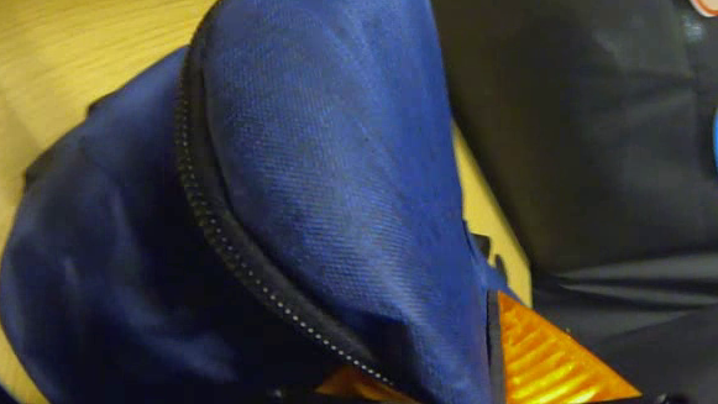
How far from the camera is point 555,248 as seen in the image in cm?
55.2

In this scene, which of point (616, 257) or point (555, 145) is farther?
point (616, 257)

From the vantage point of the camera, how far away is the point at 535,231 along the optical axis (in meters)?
0.54

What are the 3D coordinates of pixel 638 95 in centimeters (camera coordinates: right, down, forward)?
(30.6, -12.6, 34.1)

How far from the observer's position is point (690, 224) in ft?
1.42

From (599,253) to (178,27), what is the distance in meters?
0.62

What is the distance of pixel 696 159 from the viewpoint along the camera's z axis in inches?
14.24

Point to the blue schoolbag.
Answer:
(308, 167)

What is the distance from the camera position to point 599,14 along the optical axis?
300mm

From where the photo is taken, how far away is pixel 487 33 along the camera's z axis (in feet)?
1.21

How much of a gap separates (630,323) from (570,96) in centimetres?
57.1

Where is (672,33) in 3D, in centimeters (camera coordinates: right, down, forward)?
(31.8, -19.0, 27.5)

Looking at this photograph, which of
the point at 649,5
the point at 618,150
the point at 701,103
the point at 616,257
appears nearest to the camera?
the point at 649,5

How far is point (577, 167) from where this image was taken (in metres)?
0.44

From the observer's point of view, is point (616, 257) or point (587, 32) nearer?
point (587, 32)

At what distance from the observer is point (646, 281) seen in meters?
0.54

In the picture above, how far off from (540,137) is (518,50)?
0.13 metres

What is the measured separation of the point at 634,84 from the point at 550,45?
111 mm
